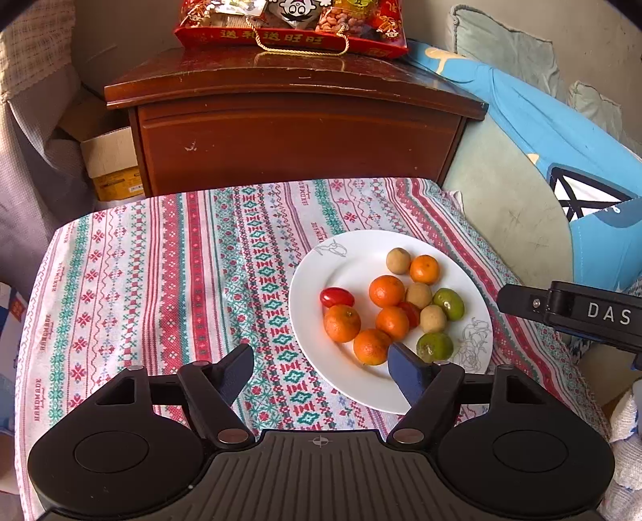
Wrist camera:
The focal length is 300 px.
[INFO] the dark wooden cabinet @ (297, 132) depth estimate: 33 cm
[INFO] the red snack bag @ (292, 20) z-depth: 35 cm
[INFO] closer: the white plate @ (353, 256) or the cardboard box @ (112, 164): the white plate
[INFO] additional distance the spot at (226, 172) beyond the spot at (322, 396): 13 cm
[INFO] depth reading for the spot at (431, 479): 5 cm
